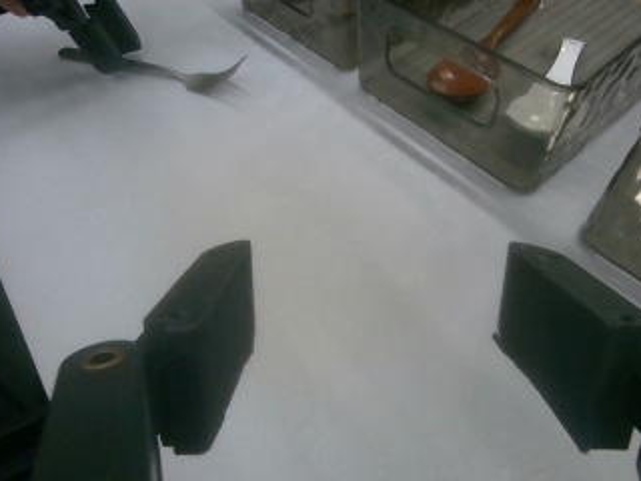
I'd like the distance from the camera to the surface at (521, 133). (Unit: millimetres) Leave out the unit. 224
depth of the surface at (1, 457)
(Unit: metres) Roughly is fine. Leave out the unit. 0.24
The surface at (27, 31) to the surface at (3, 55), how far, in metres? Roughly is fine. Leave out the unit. 0.04
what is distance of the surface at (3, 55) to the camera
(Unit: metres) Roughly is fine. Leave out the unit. 0.39
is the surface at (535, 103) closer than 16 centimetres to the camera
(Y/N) N.
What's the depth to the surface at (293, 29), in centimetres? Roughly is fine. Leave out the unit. 36
